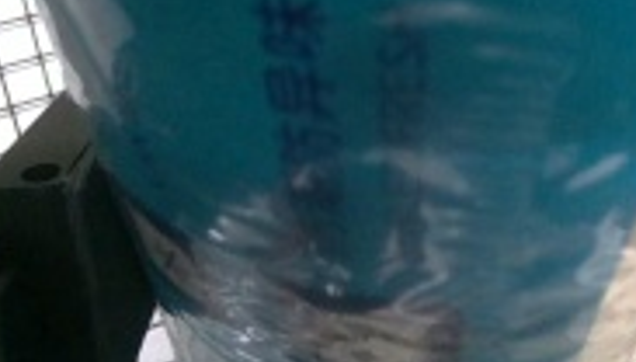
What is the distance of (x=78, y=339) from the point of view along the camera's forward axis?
0.279ft

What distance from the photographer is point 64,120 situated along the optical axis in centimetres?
9.2

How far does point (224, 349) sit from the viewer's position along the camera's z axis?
0.084 m

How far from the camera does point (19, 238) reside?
0.267 ft

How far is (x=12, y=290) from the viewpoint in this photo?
0.081m

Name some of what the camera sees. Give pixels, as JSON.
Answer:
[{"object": "blue pack", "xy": [443, 106]}]
